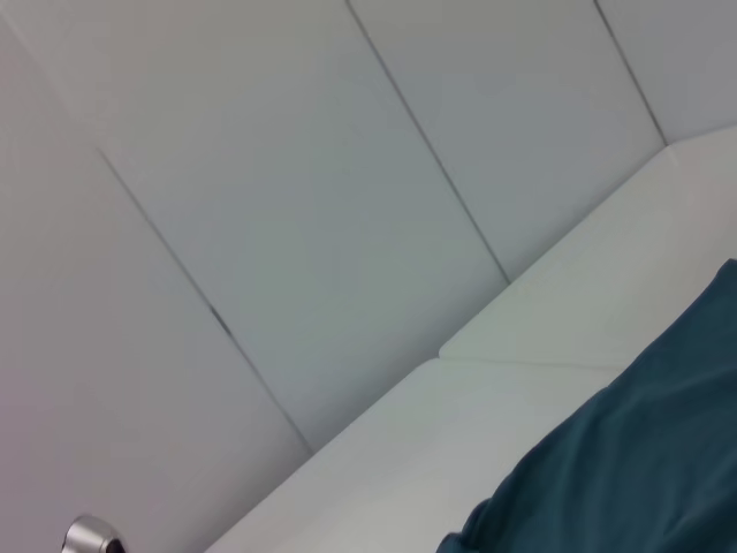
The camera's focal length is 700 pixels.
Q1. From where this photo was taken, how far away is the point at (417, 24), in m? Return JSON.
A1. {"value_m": 1.036}

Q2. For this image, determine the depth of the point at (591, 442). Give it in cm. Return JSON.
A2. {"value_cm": 57.4}

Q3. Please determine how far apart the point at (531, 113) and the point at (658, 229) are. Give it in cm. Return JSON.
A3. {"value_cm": 31.1}

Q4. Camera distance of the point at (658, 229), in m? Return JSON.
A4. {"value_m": 0.912}

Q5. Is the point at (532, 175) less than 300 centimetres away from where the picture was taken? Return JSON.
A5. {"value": true}

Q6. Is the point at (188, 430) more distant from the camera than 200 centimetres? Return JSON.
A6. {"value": false}

